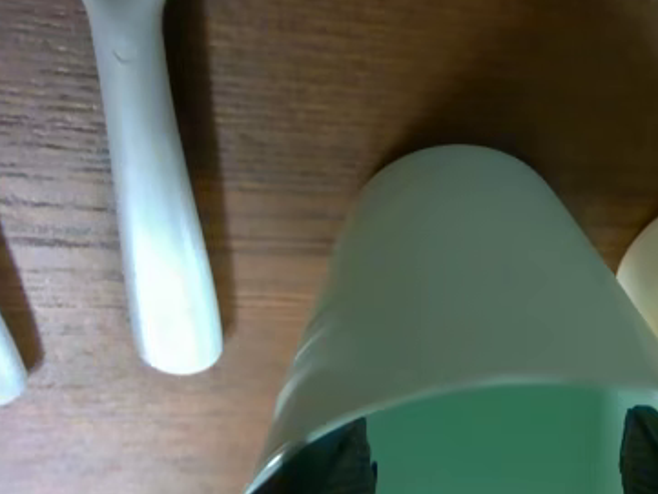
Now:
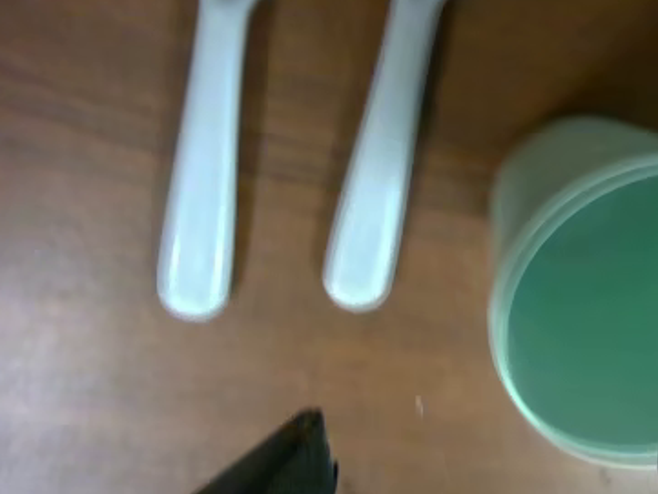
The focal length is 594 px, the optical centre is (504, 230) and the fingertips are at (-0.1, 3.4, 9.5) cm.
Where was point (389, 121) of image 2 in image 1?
[155, 186]
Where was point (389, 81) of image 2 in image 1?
[134, 133]
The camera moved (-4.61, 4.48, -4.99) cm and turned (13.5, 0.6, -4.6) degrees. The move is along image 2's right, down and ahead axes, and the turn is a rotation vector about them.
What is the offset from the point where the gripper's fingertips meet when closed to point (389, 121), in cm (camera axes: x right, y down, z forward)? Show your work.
Match in image 1: (155, 186)
Lens distortion: small
With the camera's turn undone = (155, 186) rotated by (-13.5, -0.6, 4.6) degrees = (144, 298)
Shift in x = 144 − 389 = -245 px
Pixels from centre = 144 − 504 = -360 px
Depth = (focal length × move right − pixels from centre × move ahead) ÷ shift = (594 × (-4.61) − (-360) × (-4.99)) ÷ (-245) = (-2738.34 − 1796.4) ÷ (-245) = -4534.74 ÷ (-245) = 18.5 cm
Right of the camera = (x − centre x) × depth ÷ focal length = (389 − 504) × 18.5 ÷ 594 = -3.6 cm
Down from the camera = (y − centre y) × depth ÷ focal length = (121 − 230) × 18.5 ÷ 594 = -3.4 cm
Offset = (right, down, depth) − fingertips = (-3.6, -3.4, 18.5) − (-0.1, 3.4, 9.5) = (-3.5, -6.8, 9.0) cm
Between the fingers? no
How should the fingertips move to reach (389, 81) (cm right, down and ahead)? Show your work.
Match in image 1: (134, 133)
Lens distortion: small
With the camera's turn undone = (134, 133) rotated by (-13.5, -0.6, 4.6) degrees = (135, 244)
Shift in x = 135 − 389 = -254 px
Pixels from centre = 135 − 504 = -369 px
Depth = (focal length × move right − pixels from centre × move ahead) ÷ shift = (594 × (-4.61) − (-369) × (-4.99)) ÷ (-254) = (-2738.34 − 1841.31) ÷ (-254) = -4579.65 ÷ (-254) = 18.0 cm
Right of the camera = (x − centre x) × depth ÷ focal length = (389 − 504) × 18.0 ÷ 594 = -3.5 cm
Down from the camera = (y − centre y) × depth ÷ focal length = (81 − 230) × 18.0 ÷ 594 = -4.5 cm
Offset = (right, down, depth) − fingertips = (-3.5, -4.5, 18.0) − (-0.1, 3.4, 9.5) = (-3.4, -7.9, 8.5) cm
Between the fingers? no
